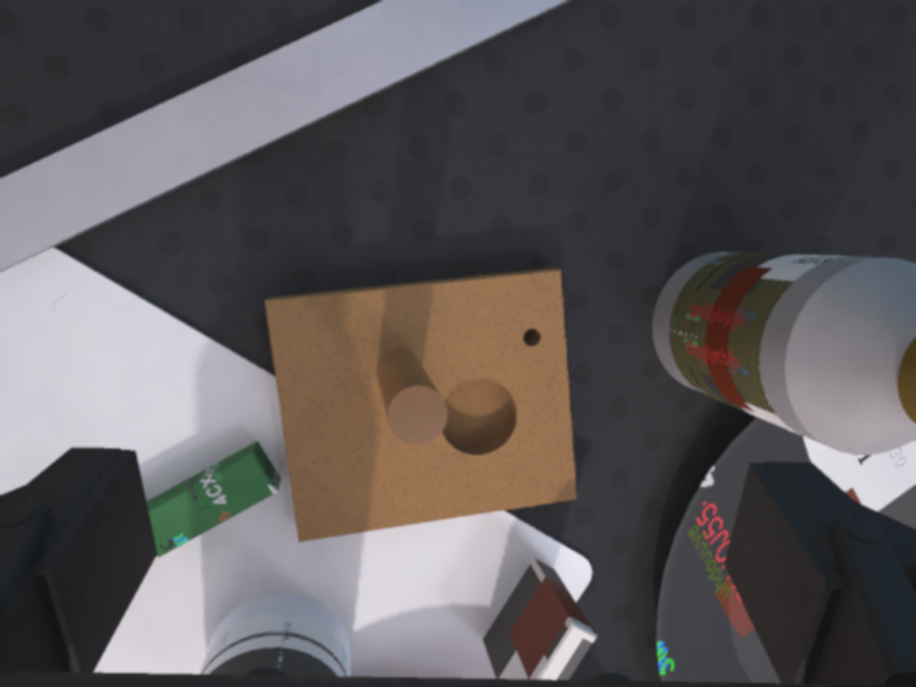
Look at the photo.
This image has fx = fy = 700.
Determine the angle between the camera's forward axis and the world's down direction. 13°
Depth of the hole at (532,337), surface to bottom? 1.1 centimeters
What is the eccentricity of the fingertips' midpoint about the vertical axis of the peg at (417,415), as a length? 0.3 centimeters
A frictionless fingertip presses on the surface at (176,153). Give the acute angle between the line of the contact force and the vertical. 0°
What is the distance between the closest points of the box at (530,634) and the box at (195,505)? 10.4 centimeters
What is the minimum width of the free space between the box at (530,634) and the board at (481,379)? 2.7 centimeters
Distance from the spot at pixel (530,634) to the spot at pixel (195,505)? 12.8 centimeters
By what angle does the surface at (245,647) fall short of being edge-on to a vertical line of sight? 0°
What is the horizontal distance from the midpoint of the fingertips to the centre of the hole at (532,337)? 5.3 centimeters
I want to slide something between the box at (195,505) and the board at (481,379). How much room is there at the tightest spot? 0.4 centimeters
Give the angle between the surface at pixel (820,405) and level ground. 57°
